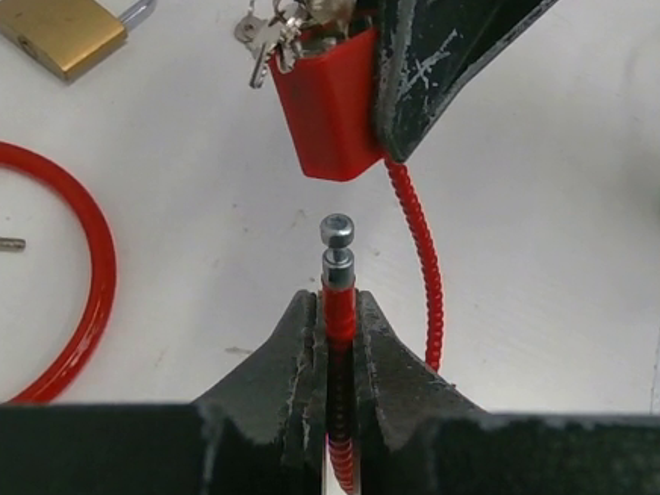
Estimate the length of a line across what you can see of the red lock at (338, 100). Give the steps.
Actual size ≈ 2.9 cm
Edge pixels: (324, 53), (361, 172)
Apparent size = √((361 − 324)² + (172 − 53)²) = 125 px
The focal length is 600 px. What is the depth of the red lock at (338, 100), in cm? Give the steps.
Distance from the camera = focal length × actual size / apparent size = 600 × 2.9 / 125 = 13.9 cm
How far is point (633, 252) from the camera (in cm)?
39.3
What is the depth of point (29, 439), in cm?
3.4
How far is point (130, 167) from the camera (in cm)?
34.5
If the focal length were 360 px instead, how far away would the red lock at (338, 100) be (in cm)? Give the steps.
Distance from the camera = focal length × actual size / apparent size = 360 × 2.9 / 125 = 8.4 cm
